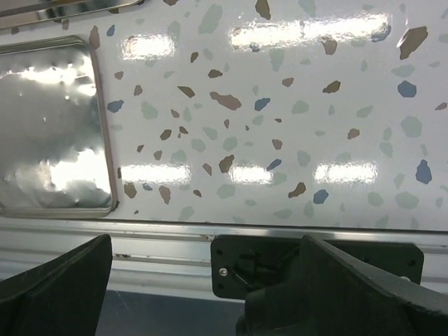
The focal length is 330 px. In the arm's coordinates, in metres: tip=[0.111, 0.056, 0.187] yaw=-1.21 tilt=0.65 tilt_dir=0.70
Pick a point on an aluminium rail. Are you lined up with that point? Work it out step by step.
Aluminium rail: at (144, 240)
Going straight down, the gripper lands at: (251, 173)
Gap right in the picture ≈ -0.118 m
Gap up in the picture ≈ -0.083 m
Picture right, in the arm's axes = (cos(yaw), sin(yaw)) = (cos(-1.21), sin(-1.21)) = (0.353, -0.936)
Picture up, in the arm's axes = (-sin(yaw), cos(yaw)) = (0.936, 0.353)
Move = gap right × picture right + gap up × picture up = -0.118 × (0.353, -0.936) + (-0.083) × (0.936, 0.353) = (-0.119, 0.081) m
New position = tip + move = (0.111, 0.056) + (-0.119, 0.081) = (-0.008, 0.137) m
Length of the move = √((-0.119)² + 0.081²) = 0.144 m
Lined up (within 0.02 m)? 0.144 ≥ 0.02, so no
